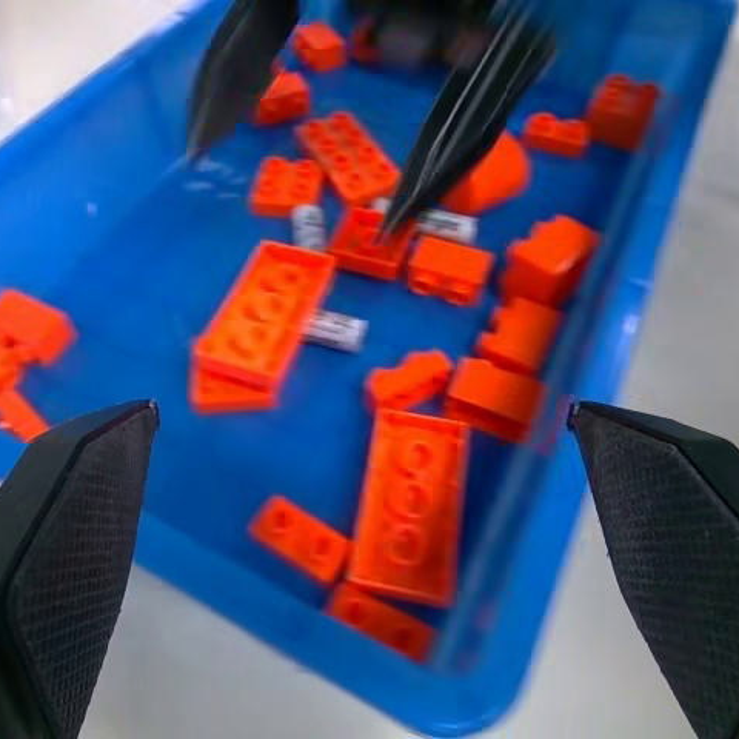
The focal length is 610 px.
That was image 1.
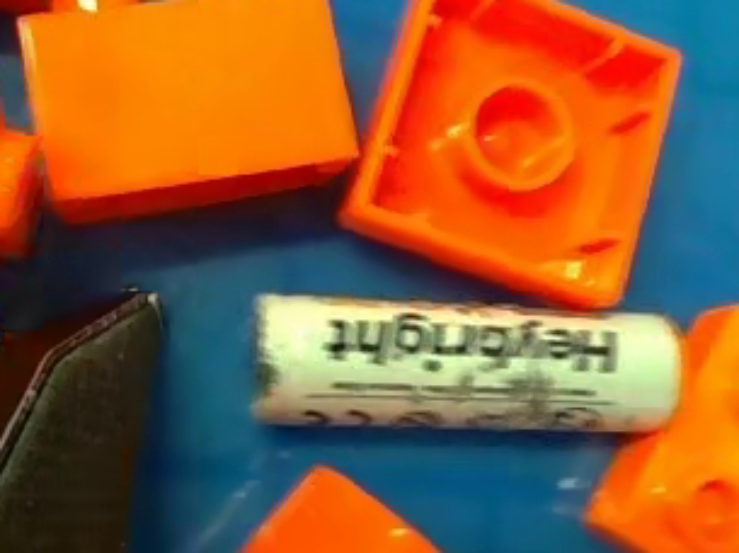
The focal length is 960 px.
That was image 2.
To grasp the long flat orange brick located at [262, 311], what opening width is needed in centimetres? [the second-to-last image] About 3.1cm.
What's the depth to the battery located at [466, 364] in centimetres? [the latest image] About 9.9cm.
